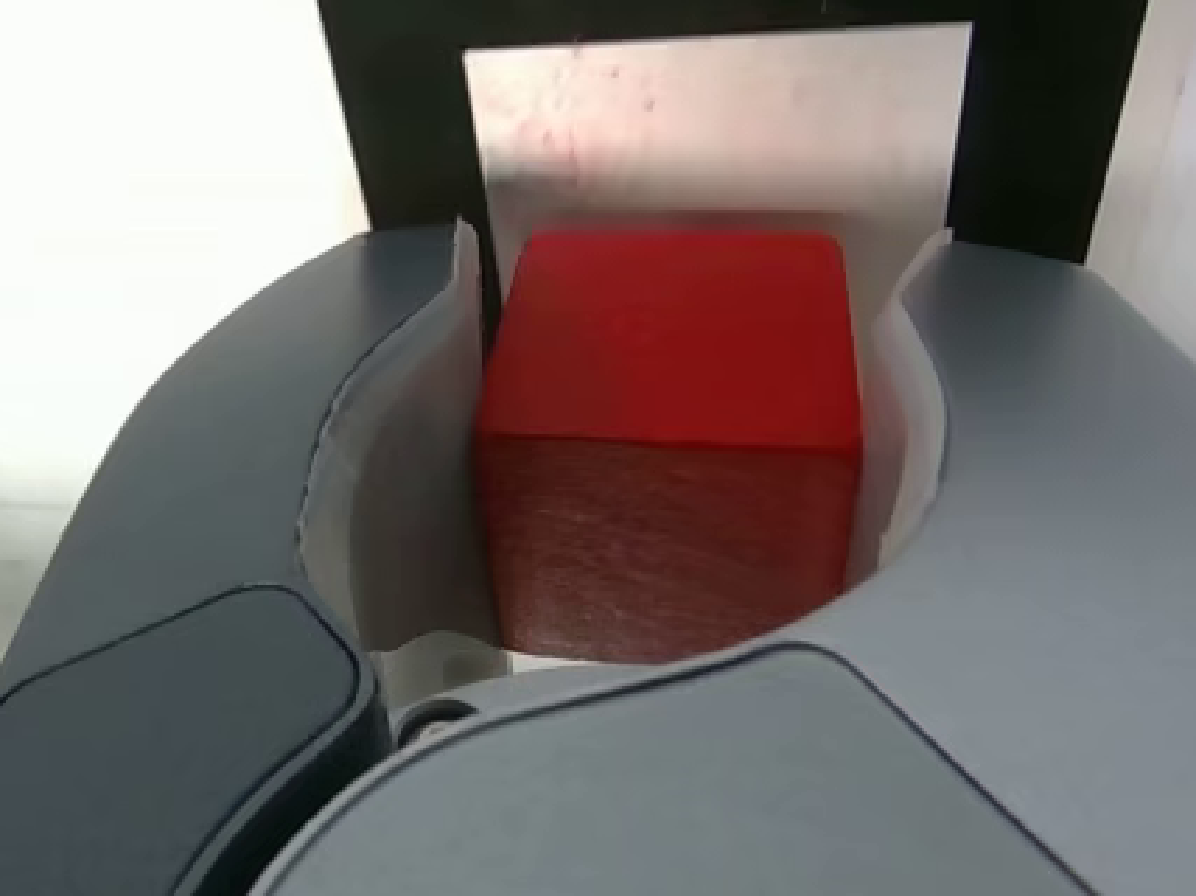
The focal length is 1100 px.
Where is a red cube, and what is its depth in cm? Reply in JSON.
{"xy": [670, 399], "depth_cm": 11.6}
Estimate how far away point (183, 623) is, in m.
0.075
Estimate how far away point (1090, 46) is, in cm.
12.6
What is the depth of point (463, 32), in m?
0.139
